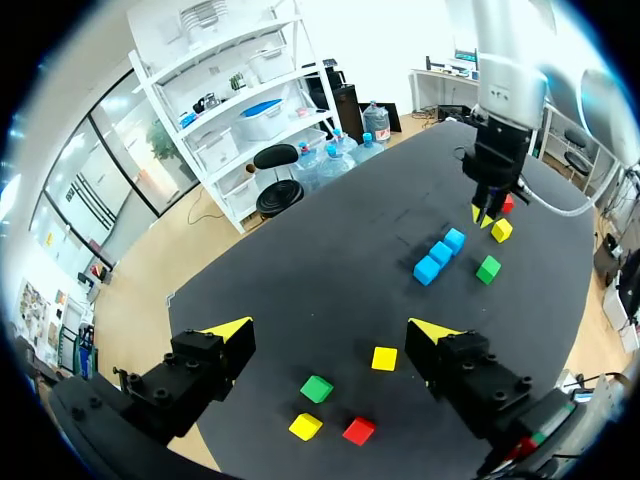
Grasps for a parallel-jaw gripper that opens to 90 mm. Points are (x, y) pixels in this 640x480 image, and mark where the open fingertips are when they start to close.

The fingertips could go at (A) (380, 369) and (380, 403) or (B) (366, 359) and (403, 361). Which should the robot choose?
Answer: B

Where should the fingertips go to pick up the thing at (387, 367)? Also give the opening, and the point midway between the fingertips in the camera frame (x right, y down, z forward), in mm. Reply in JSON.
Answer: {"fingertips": [[367, 358], [402, 361]], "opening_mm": 50, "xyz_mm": [76, 161, 254]}

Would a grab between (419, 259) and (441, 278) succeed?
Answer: Yes

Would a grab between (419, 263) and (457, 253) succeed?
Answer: No

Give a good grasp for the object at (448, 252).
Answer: [[420, 257], [444, 275]]

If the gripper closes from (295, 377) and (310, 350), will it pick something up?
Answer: No

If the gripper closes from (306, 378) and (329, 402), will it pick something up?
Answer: Yes

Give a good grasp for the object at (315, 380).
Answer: [[305, 378], [334, 399]]

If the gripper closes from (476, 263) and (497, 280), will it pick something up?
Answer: Yes

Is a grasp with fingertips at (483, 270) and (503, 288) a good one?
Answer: No

